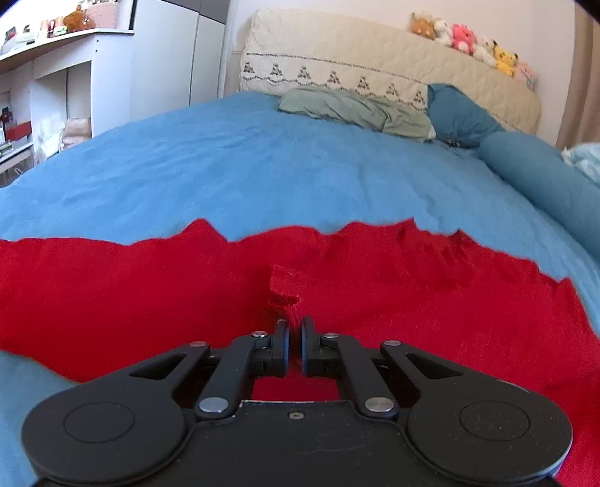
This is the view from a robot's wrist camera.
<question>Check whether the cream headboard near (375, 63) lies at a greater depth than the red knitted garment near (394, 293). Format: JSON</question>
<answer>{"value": true}</answer>
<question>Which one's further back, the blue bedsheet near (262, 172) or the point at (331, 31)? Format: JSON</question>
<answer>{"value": "point at (331, 31)"}</answer>
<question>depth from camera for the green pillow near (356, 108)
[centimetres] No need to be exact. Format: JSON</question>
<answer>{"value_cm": 102}</answer>
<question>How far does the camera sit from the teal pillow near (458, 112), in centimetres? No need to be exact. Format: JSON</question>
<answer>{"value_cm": 114}</answer>
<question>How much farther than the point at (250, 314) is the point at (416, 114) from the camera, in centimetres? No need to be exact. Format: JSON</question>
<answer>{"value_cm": 88}</answer>
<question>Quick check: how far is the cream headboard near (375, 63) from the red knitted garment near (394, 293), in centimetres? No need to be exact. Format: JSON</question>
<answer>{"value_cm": 148}</answer>
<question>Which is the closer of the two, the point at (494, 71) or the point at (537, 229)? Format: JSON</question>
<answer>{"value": "point at (537, 229)"}</answer>
